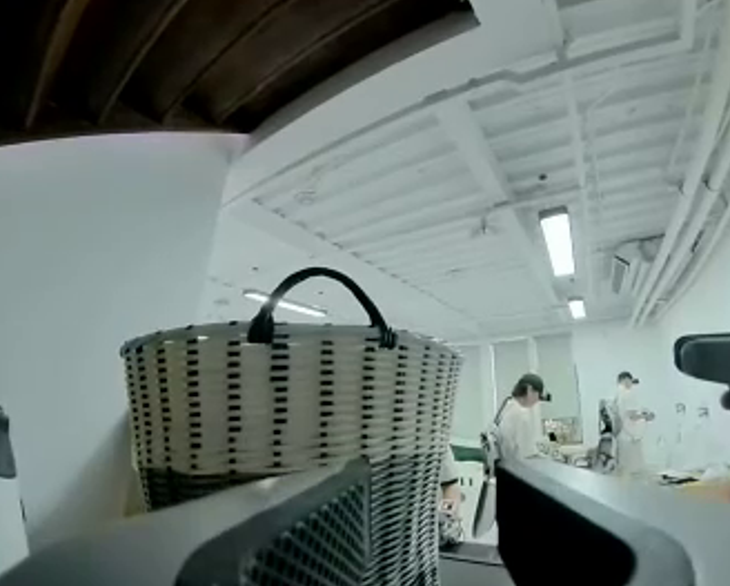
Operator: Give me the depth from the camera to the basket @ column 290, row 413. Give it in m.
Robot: The basket @ column 290, row 413 sits about 0.298 m away.
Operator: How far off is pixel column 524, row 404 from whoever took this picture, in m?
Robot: Maybe 2.178 m.
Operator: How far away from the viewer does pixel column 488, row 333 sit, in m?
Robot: Close to 4.968 m.
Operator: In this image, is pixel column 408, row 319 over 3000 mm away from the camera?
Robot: yes
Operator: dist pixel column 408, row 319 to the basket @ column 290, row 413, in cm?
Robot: About 502.5 cm, straight-line.
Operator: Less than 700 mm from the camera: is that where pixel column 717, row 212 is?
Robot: no
